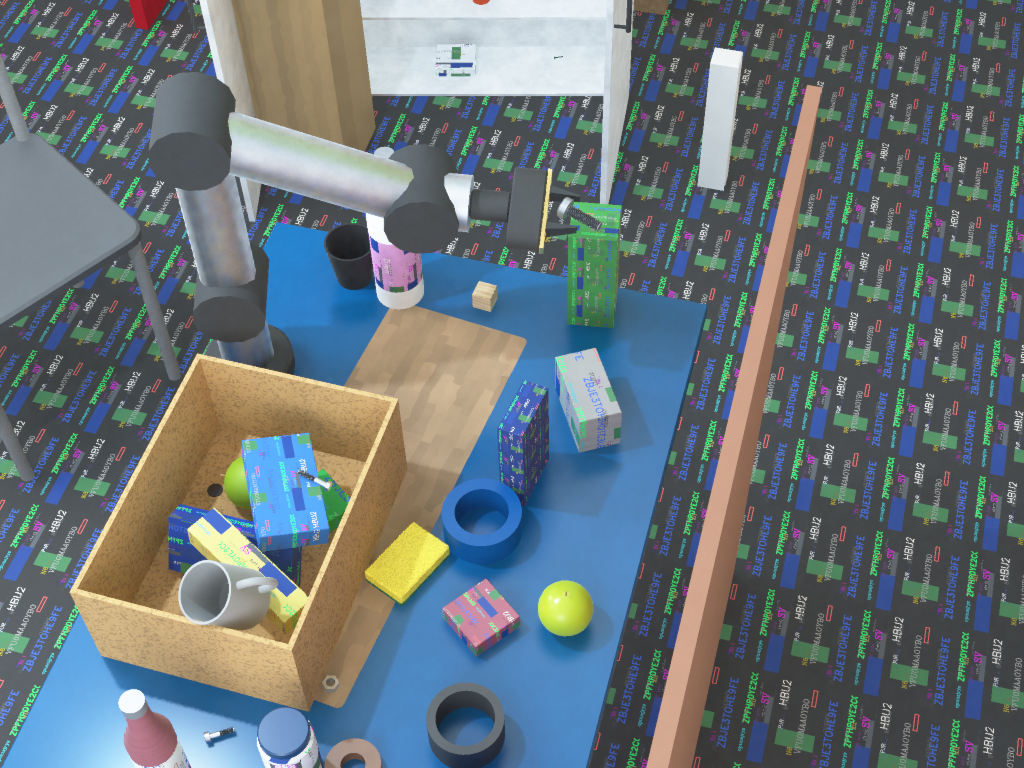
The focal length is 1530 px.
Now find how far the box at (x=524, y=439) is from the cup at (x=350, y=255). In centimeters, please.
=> 56 cm
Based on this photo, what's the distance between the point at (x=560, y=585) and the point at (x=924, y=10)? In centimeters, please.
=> 261 cm
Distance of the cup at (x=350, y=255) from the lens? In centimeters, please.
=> 247 cm
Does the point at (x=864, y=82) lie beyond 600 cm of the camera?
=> No
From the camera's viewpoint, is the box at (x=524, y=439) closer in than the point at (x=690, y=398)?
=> Yes
